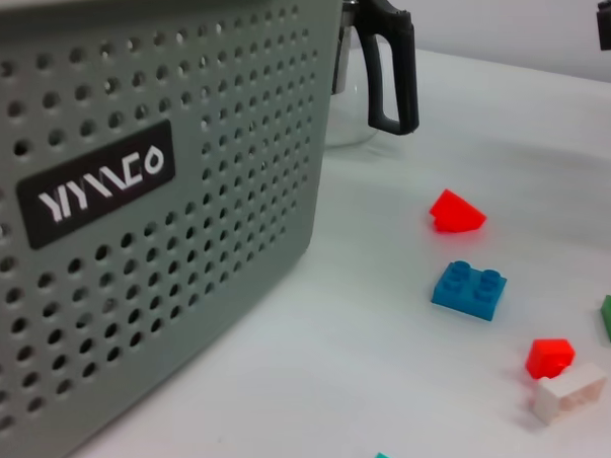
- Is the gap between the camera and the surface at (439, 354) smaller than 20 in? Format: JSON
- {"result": true}
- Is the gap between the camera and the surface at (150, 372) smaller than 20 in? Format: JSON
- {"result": true}
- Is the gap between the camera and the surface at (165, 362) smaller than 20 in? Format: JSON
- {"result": true}
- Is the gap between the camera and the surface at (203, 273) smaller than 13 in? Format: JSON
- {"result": true}
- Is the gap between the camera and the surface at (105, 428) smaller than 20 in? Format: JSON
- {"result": true}
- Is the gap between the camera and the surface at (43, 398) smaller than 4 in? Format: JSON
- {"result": false}
